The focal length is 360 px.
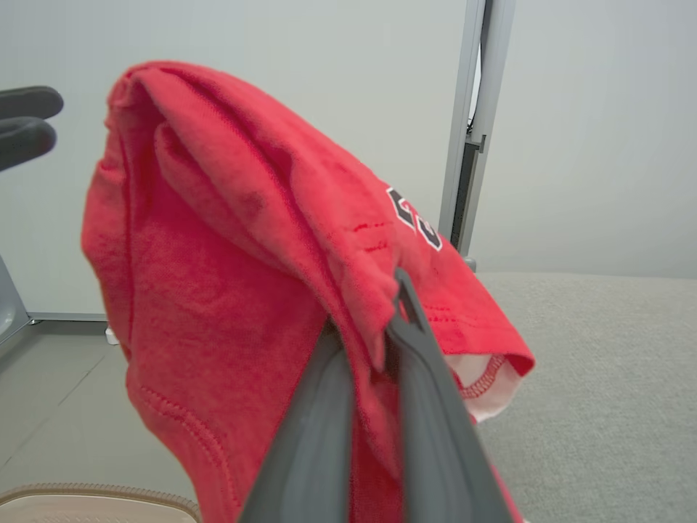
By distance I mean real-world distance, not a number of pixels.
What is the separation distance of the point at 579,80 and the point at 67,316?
46.97 inches

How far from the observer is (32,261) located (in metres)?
0.804

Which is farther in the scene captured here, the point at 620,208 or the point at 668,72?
the point at 620,208

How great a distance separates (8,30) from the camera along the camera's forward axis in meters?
0.598

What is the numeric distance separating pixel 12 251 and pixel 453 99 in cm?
96.5

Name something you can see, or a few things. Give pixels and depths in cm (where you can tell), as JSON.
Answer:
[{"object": "red garment", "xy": [223, 255]}, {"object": "seat", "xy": [682, 378], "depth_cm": 28.0}]

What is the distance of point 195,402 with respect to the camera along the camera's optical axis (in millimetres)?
112

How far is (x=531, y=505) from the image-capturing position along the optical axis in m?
0.217

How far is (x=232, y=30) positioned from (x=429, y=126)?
14.44 inches

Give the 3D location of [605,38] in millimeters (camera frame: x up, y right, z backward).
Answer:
(381, 437, -551)

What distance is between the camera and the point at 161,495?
16.56 inches

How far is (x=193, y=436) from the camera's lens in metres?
0.113

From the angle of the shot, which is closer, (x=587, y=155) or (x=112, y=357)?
(x=587, y=155)

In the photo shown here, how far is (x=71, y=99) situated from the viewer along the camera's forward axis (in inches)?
25.31

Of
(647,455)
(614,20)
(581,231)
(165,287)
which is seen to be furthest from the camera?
(581,231)

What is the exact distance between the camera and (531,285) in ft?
1.460

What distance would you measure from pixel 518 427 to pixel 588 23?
2.154ft

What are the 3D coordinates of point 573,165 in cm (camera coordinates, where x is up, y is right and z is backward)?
(18.9, 44.3, -65.8)
